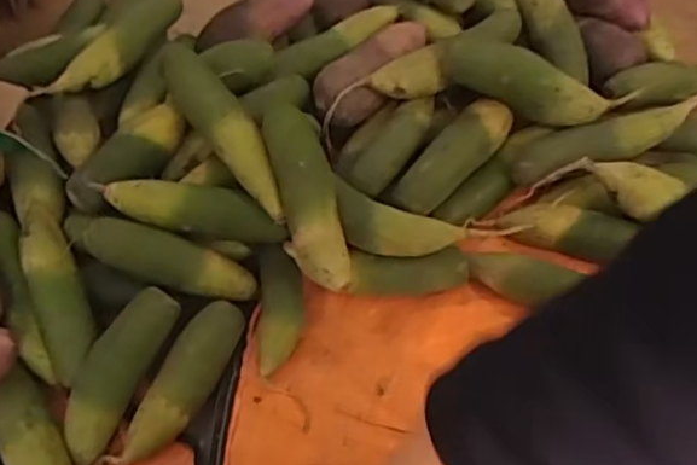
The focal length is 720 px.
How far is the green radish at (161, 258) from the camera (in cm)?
80.2
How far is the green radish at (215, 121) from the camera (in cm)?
80.6
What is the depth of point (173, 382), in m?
0.753
